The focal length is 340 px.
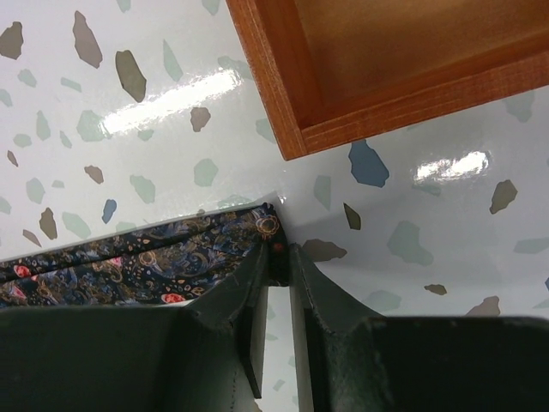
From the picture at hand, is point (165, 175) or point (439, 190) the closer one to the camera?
point (439, 190)

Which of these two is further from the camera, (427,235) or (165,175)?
(165,175)

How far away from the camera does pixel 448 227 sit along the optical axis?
130 mm

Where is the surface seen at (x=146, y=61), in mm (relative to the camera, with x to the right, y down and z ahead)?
(-55, -61, 136)

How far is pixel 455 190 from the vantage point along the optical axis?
124mm

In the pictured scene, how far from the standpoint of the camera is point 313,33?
113 mm

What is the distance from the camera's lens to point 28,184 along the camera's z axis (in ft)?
0.59

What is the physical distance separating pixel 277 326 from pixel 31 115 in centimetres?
16.0

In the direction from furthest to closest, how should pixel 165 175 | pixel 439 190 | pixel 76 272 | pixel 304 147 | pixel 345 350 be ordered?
pixel 76 272, pixel 165 175, pixel 439 190, pixel 304 147, pixel 345 350

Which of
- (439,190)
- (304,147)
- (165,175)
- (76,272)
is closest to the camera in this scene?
(304,147)

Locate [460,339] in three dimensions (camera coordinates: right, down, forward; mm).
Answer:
(17, 12, 32)

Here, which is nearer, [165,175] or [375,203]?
[375,203]

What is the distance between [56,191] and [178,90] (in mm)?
96

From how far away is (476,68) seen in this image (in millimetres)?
73

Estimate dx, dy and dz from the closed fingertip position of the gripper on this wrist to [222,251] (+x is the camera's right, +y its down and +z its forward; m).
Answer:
(-0.026, 0.001, 0.008)

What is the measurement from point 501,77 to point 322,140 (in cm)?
3.8

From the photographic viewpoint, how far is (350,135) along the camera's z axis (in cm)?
7.8

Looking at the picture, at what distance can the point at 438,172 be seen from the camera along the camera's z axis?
123 mm

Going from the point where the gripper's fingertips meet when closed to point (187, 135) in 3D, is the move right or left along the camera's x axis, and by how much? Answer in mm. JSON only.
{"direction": "left", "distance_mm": 39}

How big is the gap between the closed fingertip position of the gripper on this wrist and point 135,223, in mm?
77

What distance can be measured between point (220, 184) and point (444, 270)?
3.97 inches

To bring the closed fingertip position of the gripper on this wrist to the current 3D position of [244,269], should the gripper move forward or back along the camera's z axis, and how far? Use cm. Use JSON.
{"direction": "back", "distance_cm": 4.0}

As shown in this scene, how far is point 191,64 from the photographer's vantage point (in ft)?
0.43

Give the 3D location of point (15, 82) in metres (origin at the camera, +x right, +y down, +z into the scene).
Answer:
(-0.125, -0.060, 0.156)

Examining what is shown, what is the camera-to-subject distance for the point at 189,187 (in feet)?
0.51

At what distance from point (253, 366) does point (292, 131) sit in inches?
2.29

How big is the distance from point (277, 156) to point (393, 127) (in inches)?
2.65
